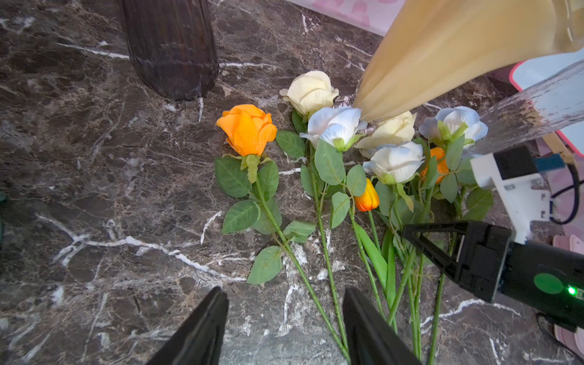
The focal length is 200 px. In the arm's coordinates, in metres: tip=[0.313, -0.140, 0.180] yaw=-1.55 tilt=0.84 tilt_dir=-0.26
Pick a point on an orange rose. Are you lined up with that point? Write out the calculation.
Orange rose: at (248, 127)
Going straight down, the gripper lands at: (243, 272)
Gap right in the image ≈ -0.012 m (as if seen from straight overhead; perspective puts the point's pixel right of the landing spot)
Gap up in the image ≈ 0.153 m
Image right, in the arm's axes = (cos(yaw), sin(yaw)) = (cos(-1.55), sin(-1.55)) = (0.021, -1.000)
Image up, in the arm's axes = (-sin(yaw), cos(yaw)) = (1.000, 0.021)
Move = gap right × image right + gap up × image up = -0.012 × (0.021, -1.000) + 0.153 × (1.000, 0.021) = (0.153, 0.015) m
Target = tip + move = (0.313, -0.140) + (0.153, 0.015) = (0.466, -0.125) m
Distance to move = √(0.153² + 0.015²) = 0.154 m
Lined up (within 0.02 m)? 0.154 ≥ 0.02, so no
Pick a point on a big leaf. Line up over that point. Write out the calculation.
Big leaf: at (266, 268)
Going straight down, the gripper lands at: (243, 272)
Gap right in the image ≈ 0.027 m
Gap up in the image ≈ 0.004 m
Image right, in the arm's axes = (cos(yaw), sin(yaw)) = (cos(-1.55), sin(-1.55)) = (0.021, -1.000)
Image up, in the arm's axes = (-sin(yaw), cos(yaw)) = (1.000, 0.021)
Move = gap right × image right + gap up × image up = 0.027 × (0.021, -1.000) + 0.004 × (1.000, 0.021) = (0.005, -0.027) m
Target = tip + move = (0.313, -0.140) + (0.005, -0.027) = (0.318, -0.167) m
Distance to move = √(0.005² + (-0.027)²) = 0.027 m
Lined up before the move (within 0.02 m)? 0.027 ≥ 0.02, so no
